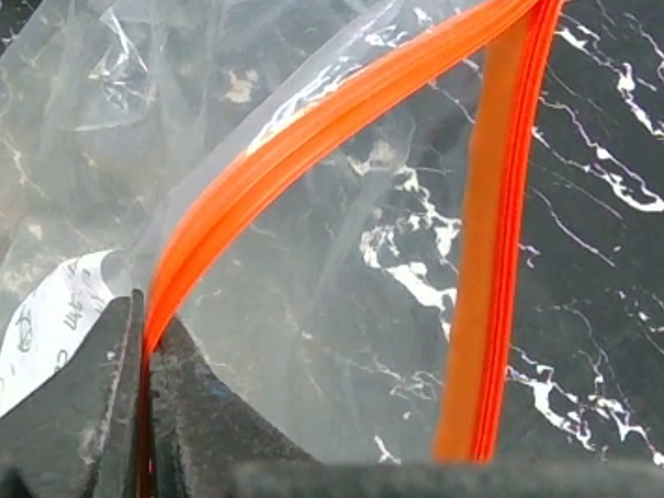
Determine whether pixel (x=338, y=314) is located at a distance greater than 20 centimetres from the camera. yes
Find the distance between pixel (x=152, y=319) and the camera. I'd estimate 12.7 centimetres.
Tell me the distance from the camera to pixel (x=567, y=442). Somewhere near 38.8 centimetres.
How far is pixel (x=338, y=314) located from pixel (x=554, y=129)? Around 16.6 centimetres.
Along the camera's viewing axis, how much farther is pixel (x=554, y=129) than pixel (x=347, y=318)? It's 6.9 centimetres farther away.
